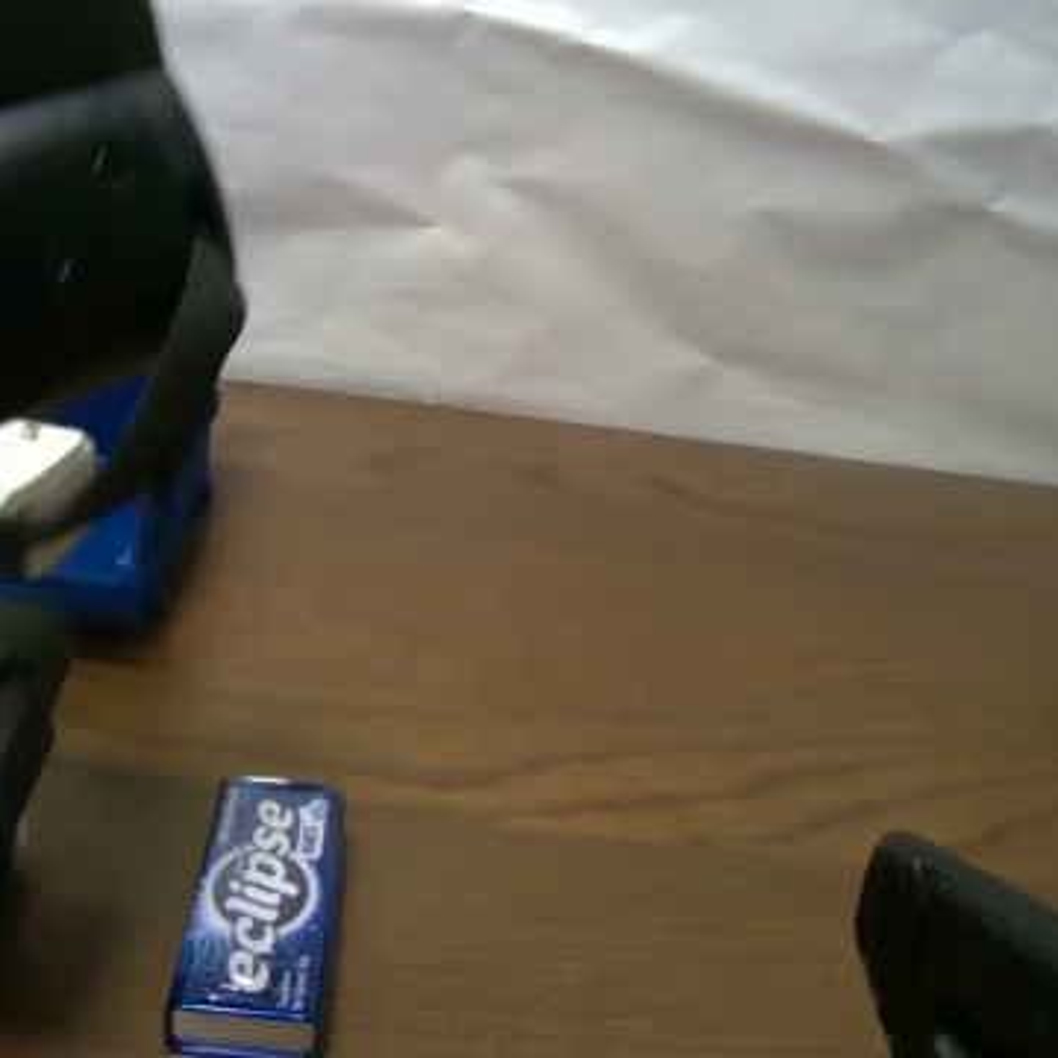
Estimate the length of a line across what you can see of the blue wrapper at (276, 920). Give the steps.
Real size ≈ 3.7 cm
Edge pixels: (193, 911), (336, 928)
Apparent size = √((336 - 193)² + (928 - 911)²) = 144 px
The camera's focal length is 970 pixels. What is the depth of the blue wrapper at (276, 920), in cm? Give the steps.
Distance from the camera = focal length × real size / apparent size = 970 × 3.7 / 144 = 24.9 cm
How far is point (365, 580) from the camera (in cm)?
44.0
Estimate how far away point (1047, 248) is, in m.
0.558
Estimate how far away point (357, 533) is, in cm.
47.5
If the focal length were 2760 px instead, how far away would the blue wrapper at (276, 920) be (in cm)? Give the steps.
Distance from the camera = focal length × real size / apparent size = 2760 × 3.7 / 144 = 70.9 cm
